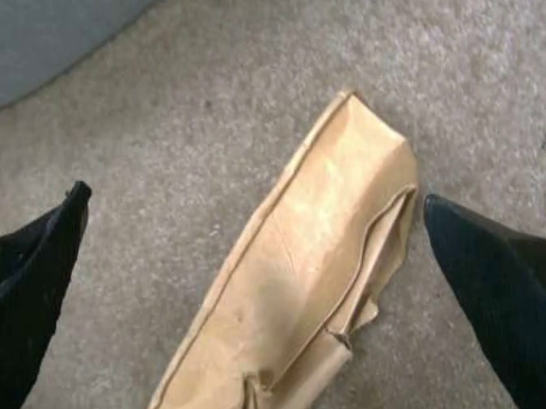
Checking: how far is the surface at [12, 162] from the surface at [349, 403]?

12.3 inches

How far is the surface at [110, 137] from where the picture was taken?

12.3 inches

So how far away from us is the surface at [299, 127] in this picture?

11.3 inches

